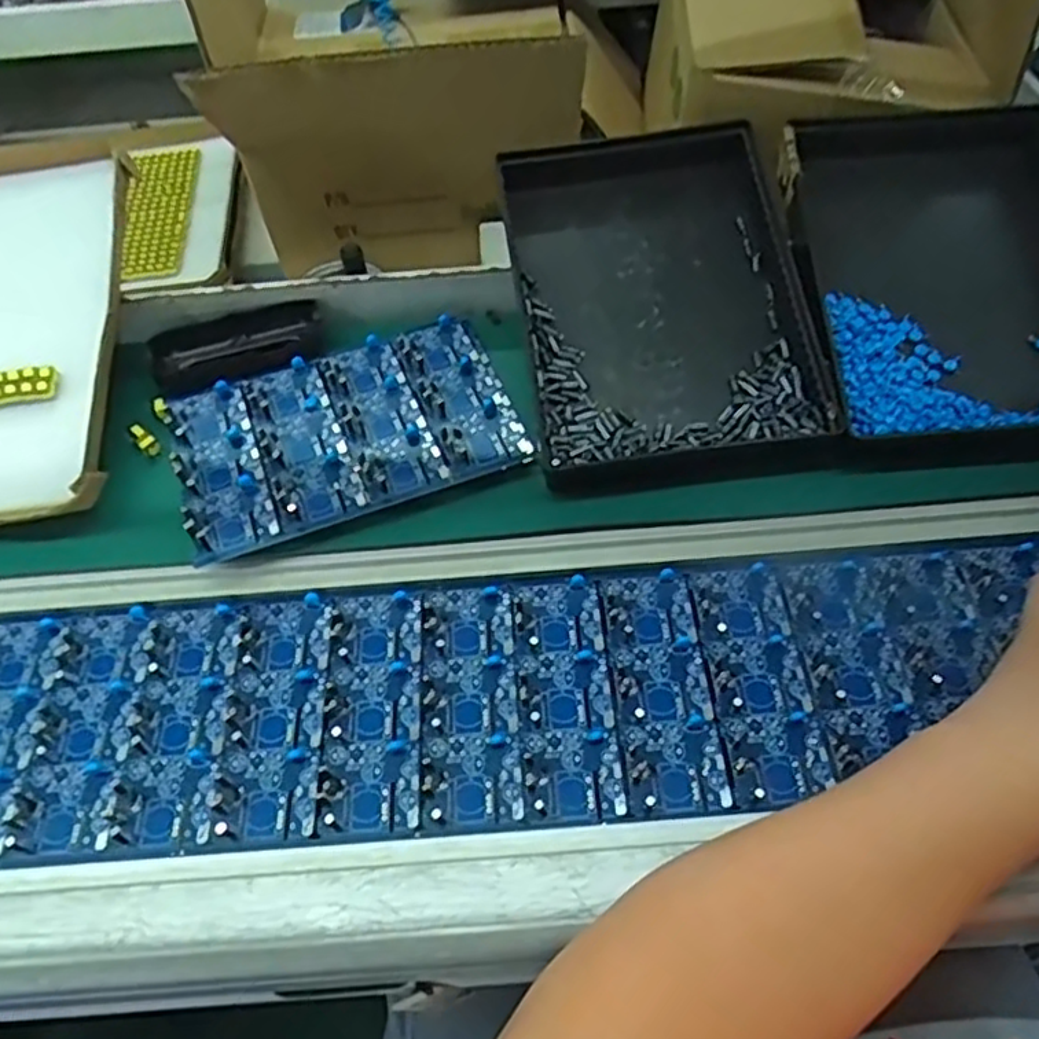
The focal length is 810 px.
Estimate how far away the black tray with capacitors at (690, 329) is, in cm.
52.8
